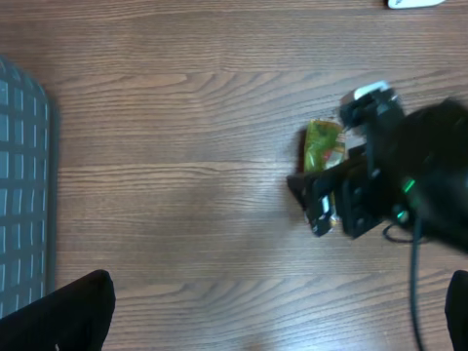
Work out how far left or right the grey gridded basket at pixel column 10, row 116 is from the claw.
left 0.276 m
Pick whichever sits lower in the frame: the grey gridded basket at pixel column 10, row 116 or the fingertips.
the fingertips
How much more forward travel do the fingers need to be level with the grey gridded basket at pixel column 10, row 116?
0.251 m
